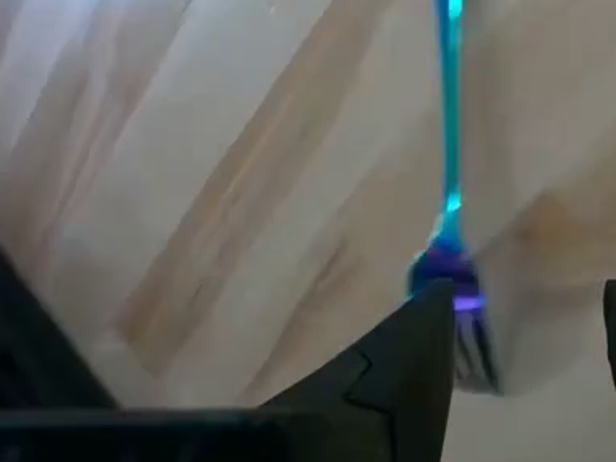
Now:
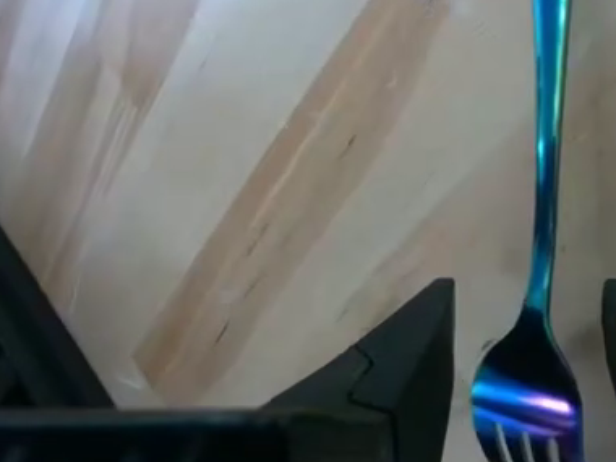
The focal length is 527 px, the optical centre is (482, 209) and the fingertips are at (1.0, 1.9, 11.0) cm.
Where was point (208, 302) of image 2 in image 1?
[185, 266]
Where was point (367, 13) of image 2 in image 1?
[318, 28]
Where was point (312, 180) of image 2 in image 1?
[274, 158]
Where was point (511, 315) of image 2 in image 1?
[430, 240]
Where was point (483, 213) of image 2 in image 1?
[406, 170]
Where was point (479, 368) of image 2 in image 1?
[407, 281]
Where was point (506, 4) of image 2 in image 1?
[419, 18]
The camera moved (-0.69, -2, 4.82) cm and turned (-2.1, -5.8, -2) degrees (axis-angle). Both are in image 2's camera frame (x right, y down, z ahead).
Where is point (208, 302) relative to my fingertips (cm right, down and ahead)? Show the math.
Same point in image 1: (185, 266)
Lens distortion: small
Corrected for the turn = (185, 266) rotated by (2.1, 5.8, 2) degrees = (251, 235)
Disparity in y = 235 - 302 = -67 px
Pixels from centre = 235 - 209 = 26 px
Depth = (focal length * move down - pixels from centre * move ahead) / disparity = (527 * (-2) - 26 * 4.82) / (-67) = (-1054 - 125.32) / (-67) = -1179.32 / (-67) = 17.6 cm
Right of the camera = (x - centre x) * depth / focal length = (208 - 482) * 17.6 / 527 = -9.2 cm
Down from the camera = (y - centre y) * depth / focal length = (302 - 209) * 17.6 / 527 = 3.1 cm
Offset = (right, down, depth) - fingertips = (-9.2, 3.1, 17.6) - (1.0, 1.9, 11.0) = (-10.2, 1.2, 6.6) cm
Is that point where the fingertips would close? no
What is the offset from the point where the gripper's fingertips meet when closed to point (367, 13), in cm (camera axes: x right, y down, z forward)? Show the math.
Same point in image 1: (318, 28)
Lens distortion: small, but the parallax is too slight for a reliable depth
Depth by eye ~ 12.1 cm
Right of the camera = (x - centre x) * depth / focal length = (367 - 482) * 12.1 / 527 = -2.6 cm
Down from the camera = (y - centre y) * depth / focal length = (13 - 209) * 12.1 / 527 = -4.5 cm
Offset = (right, down, depth) - fingertips = (-2.6, -4.5, 12.1) - (1.0, 1.9, 11.0) = (-3.6, -6.4, 1.1) cm
Is that point where the fingertips would close? no
